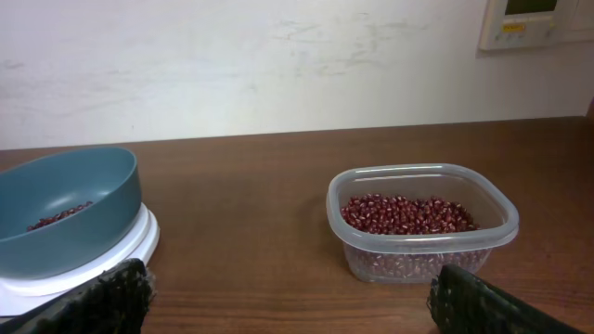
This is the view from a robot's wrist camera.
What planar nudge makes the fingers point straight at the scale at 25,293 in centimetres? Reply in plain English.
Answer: Approximately 24.4 cm left and 14.6 cm down.
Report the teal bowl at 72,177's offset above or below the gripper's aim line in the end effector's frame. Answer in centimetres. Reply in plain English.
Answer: Move the gripper 9.4 cm down.
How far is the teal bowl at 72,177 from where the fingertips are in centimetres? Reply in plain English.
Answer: roughly 38.5 cm
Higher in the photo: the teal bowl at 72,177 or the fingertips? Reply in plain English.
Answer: In the photo, the teal bowl at 72,177 appears higher than the fingertips.
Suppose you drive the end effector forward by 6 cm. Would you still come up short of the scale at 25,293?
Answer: yes
